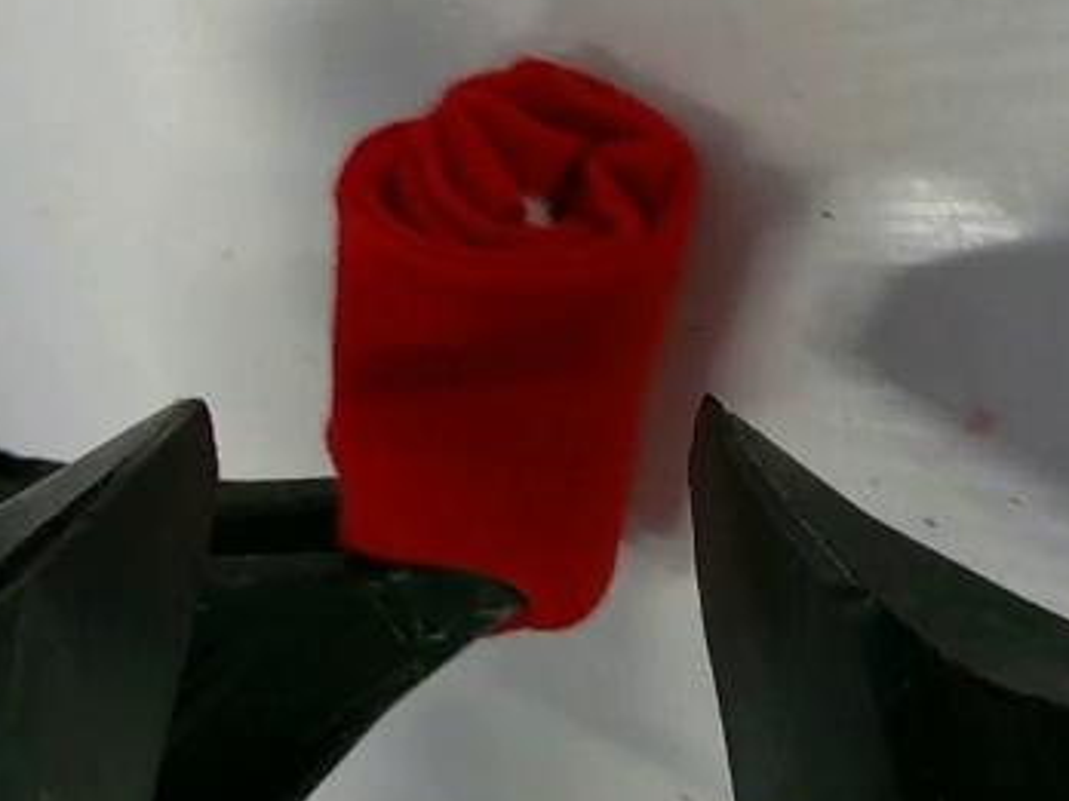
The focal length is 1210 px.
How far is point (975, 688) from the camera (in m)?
0.068
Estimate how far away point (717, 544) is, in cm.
13.5
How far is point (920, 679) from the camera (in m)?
0.072
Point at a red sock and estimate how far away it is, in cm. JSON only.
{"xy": [511, 219], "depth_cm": 15.4}
